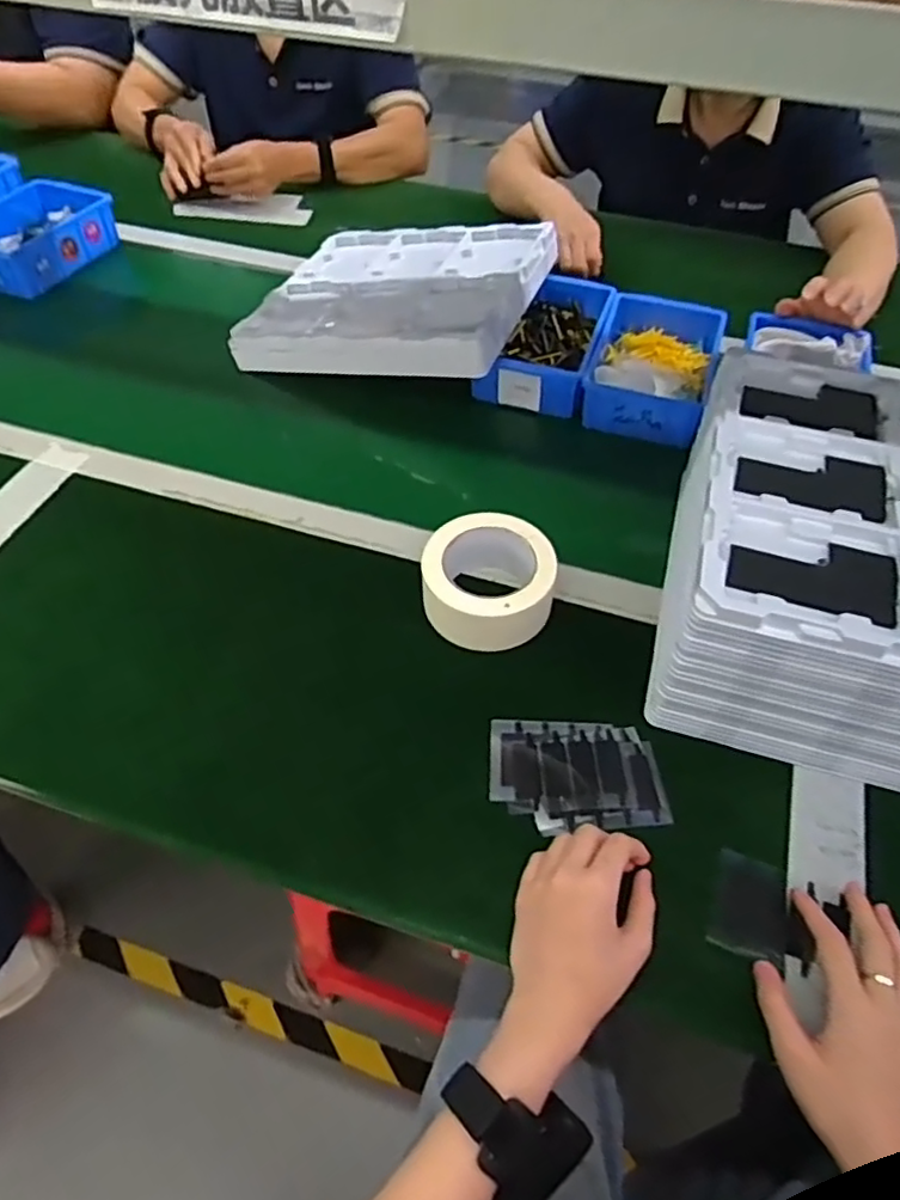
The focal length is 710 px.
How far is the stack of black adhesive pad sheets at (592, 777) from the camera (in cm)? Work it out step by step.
Opposite edges: (489, 777), (661, 777)
True span ≈ 12.8 cm
Span in pixels = 661 − 489 = 172 px
Depth = focal length × true span / span in pixels = 710 × 12.8 / 172 = 52.8 cm
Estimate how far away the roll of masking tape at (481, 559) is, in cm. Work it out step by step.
Opposite edges: (489, 512), (489, 652)
True span ≈ 11.9 cm
Span in pixels = 652 − 512 = 140 px
Depth = focal length × true span / span in pixels = 710 × 11.9 / 140 = 60.4 cm
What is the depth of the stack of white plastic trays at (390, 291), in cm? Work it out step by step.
Opposite edges: (240, 320), (520, 320)
True span ≈ 33.1 cm
Span in pixels = 520 − 240 = 280 px
Depth = focal length × true span / span in pixels = 710 × 33.1 / 280 = 83.9 cm
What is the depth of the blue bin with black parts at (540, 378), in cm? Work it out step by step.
Opposite edges: (570, 277), (519, 410)
True span ≈ 16.6 cm
Span in pixels = √((570 − 519)² + (410 − 277)²) = 142 px
Depth = focal length × true span / span in pixels = 710 × 16.6 / 142 = 83.0 cm
